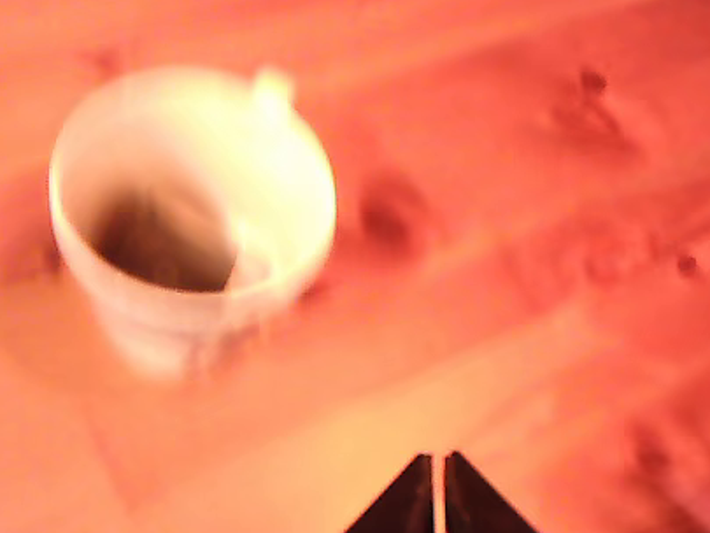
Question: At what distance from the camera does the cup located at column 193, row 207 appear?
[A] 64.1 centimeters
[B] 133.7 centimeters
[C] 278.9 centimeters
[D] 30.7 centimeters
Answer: D

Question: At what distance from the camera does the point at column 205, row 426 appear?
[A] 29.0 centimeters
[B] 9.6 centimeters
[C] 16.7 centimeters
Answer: A

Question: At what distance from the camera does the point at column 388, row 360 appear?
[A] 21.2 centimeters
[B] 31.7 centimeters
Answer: B

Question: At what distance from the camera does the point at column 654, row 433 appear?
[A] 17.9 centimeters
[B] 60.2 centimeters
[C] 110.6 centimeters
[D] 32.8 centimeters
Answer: D

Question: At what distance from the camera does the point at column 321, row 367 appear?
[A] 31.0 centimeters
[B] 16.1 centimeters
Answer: A

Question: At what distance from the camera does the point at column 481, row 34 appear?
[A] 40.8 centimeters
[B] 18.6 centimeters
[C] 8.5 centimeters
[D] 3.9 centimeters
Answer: A

